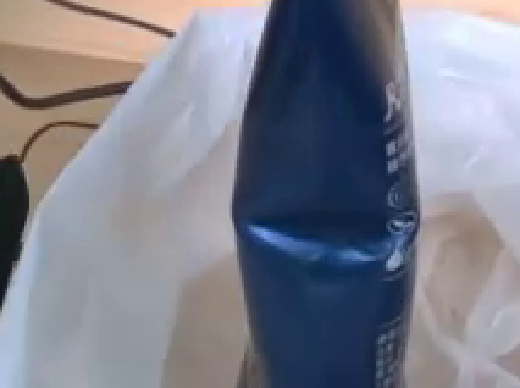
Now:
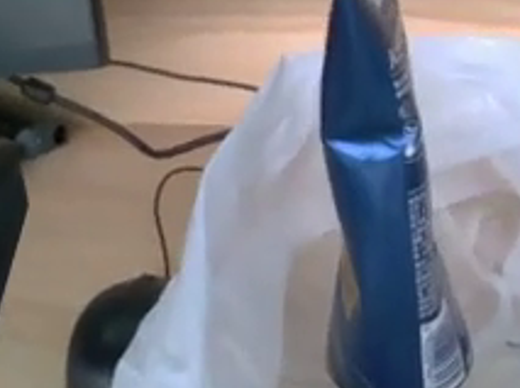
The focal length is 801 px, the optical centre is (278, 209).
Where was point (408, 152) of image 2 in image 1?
[392, 263]
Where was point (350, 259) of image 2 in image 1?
out of view
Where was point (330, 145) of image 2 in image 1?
[251, 233]
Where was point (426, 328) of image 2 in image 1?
out of view
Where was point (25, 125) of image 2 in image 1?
out of view
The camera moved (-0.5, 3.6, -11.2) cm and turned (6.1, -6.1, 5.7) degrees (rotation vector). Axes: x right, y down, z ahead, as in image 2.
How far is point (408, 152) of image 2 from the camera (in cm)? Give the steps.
Same point in image 1: (392, 263)
Lens distortion: small
With the camera's turn undone = (392, 263) rotated by (-6.1, 6.1, -5.7) degrees = (492, 335)
Shift in y = 335 - 152 = 183 px
Pixels from centre = 335 - 209 = 126 px
Depth = (focal length * move down - pixels from centre * move ahead) / shift = (801 * 3.6 - 126 * (-11.2)) / 183 = (2883.6 - (-1411.2)) / 183 = 4294.8 / 183 = 23.5 cm
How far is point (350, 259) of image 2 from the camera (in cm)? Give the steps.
Same point in image 1: out of view, so can't triangulate
Depth by eye ~ 26.0 cm
